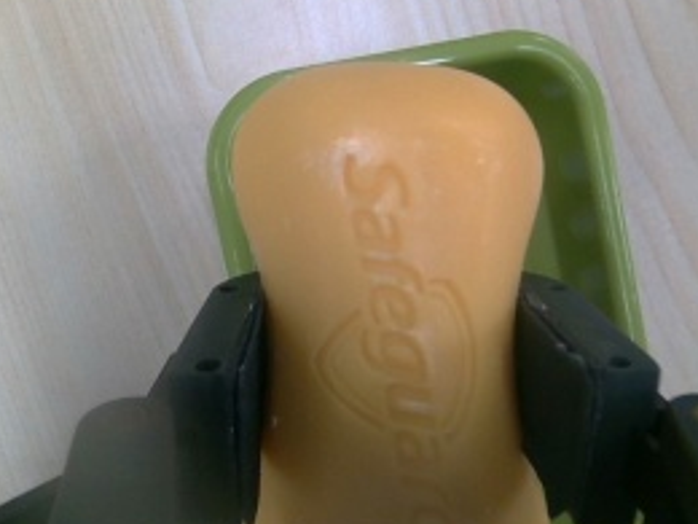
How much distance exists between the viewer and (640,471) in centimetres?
7.1

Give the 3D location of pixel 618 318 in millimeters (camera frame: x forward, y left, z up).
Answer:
(136, -63, -13)

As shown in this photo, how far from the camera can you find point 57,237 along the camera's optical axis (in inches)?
6.41

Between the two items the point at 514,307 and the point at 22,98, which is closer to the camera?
the point at 514,307

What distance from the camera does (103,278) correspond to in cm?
16.3

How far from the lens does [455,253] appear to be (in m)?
0.078

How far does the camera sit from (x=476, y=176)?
7.8cm

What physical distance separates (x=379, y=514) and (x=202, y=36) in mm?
138

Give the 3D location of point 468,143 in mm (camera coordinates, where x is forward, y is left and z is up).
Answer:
(78, -16, 16)

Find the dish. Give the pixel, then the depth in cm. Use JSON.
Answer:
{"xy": [578, 162], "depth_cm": 13.9}

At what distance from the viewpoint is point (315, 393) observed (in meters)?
0.081

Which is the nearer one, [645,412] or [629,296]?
[645,412]

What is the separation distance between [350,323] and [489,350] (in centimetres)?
2.0

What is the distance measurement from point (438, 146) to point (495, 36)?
0.071 m

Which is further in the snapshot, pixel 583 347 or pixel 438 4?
pixel 438 4

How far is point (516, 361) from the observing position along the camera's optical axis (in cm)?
8.7

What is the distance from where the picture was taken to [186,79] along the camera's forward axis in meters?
0.165

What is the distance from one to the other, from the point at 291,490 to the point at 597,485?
4.1 centimetres
